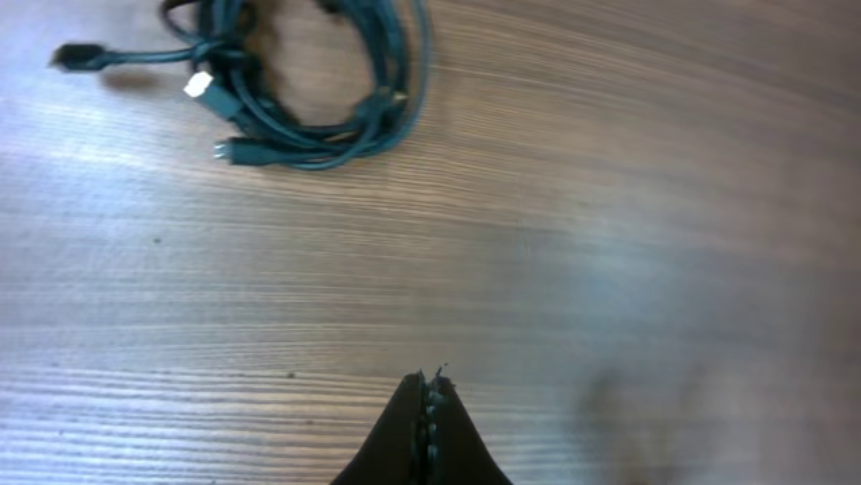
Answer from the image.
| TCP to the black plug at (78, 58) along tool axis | 0.182 meters |
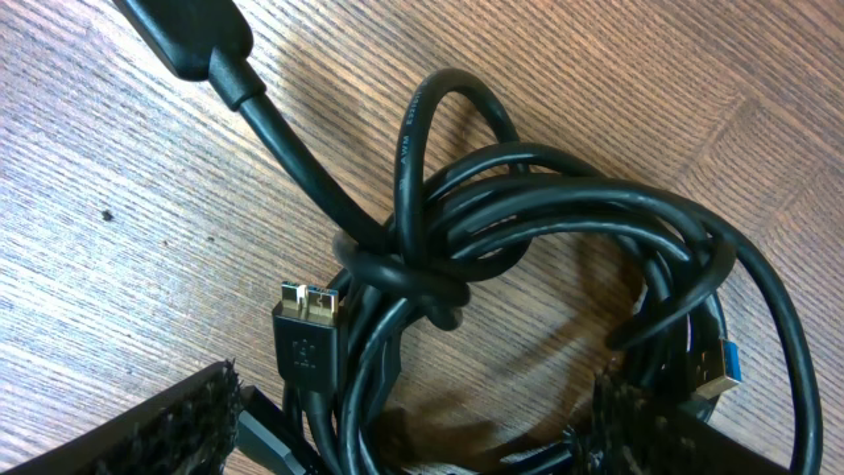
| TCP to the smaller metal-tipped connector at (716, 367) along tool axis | 0.015 meters |
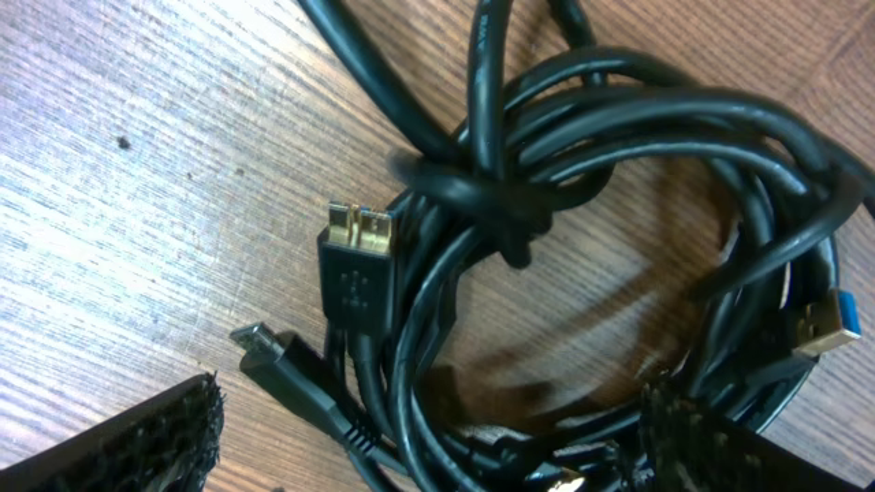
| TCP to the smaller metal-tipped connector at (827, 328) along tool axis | 0.010 meters |
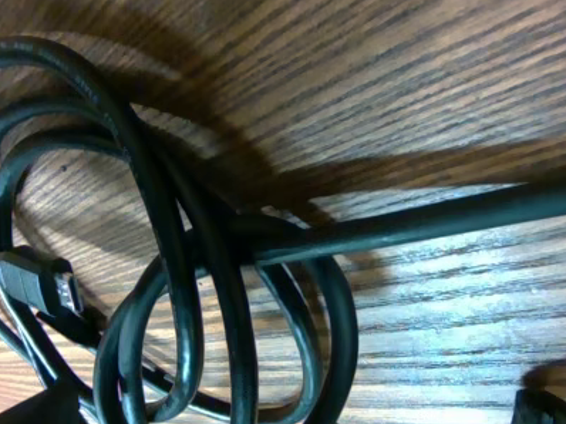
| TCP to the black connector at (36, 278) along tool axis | 0.031 meters |
